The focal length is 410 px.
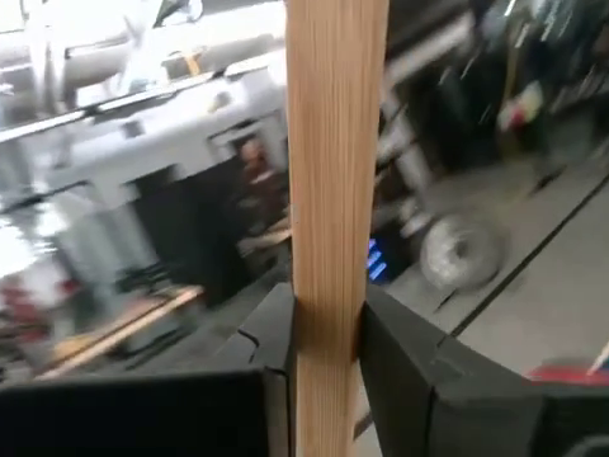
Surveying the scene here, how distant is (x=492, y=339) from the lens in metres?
2.318

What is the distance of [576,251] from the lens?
276.7 centimetres

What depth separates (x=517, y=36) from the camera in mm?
3864

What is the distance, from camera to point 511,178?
13.672ft

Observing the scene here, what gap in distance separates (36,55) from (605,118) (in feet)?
15.414

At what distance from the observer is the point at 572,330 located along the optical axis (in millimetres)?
2081

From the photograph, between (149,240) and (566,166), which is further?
(566,166)

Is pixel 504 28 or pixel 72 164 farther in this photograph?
pixel 504 28

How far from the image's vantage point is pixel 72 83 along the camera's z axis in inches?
116.32

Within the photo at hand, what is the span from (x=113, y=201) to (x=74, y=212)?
0.852 ft

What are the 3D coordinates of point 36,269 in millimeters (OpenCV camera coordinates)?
(-1696, 261, 2555)

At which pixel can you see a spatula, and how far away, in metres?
(335, 152), 0.079 metres

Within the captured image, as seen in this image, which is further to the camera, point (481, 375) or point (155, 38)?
point (155, 38)

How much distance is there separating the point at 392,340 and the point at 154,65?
3.592 m

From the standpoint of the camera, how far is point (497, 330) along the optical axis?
2369 millimetres

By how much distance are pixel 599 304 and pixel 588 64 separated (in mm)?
2606

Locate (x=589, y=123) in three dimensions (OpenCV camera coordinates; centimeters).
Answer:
(265.0, -97.4, 381.9)

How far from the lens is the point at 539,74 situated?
3.877 m
